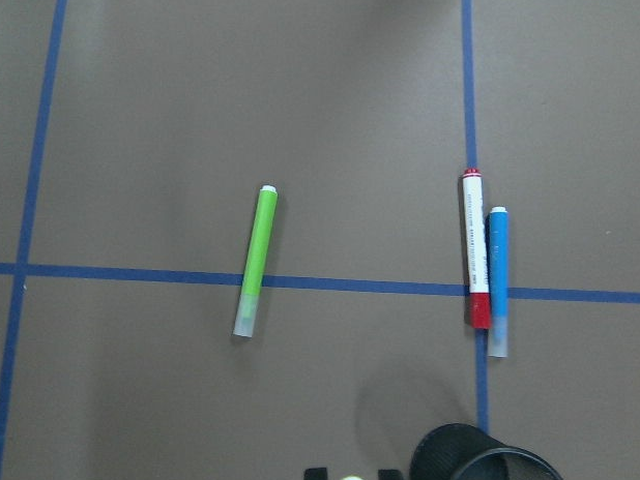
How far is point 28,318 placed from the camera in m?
0.407

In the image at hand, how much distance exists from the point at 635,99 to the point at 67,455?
0.613 meters

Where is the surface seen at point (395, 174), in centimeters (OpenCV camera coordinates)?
(7.0, -6.1, 44.8)

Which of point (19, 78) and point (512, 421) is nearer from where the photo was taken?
point (512, 421)

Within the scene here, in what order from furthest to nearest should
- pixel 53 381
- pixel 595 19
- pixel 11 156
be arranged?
pixel 595 19 → pixel 11 156 → pixel 53 381

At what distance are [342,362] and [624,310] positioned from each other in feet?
0.861

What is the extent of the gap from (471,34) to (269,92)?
0.210m

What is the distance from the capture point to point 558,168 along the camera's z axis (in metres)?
0.458

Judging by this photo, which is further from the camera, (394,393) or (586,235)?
(586,235)

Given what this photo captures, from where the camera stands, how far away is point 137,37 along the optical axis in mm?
458

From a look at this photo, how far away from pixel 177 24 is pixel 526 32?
13.61 inches

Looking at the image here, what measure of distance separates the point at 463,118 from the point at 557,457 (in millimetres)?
315

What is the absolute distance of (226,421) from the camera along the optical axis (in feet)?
1.317

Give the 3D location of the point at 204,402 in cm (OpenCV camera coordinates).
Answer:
(-9.7, 13.7, 40.3)

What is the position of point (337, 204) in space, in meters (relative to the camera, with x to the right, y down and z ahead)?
(0.016, -0.033, 0.440)

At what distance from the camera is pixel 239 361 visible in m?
0.411

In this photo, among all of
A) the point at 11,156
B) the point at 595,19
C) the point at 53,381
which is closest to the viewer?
the point at 53,381

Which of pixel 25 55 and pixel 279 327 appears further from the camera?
pixel 25 55

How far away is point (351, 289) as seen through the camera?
0.427 meters

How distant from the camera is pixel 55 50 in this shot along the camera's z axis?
45.1cm

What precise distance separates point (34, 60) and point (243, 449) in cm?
40.2

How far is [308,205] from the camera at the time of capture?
1.439 feet

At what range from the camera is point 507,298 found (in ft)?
1.423
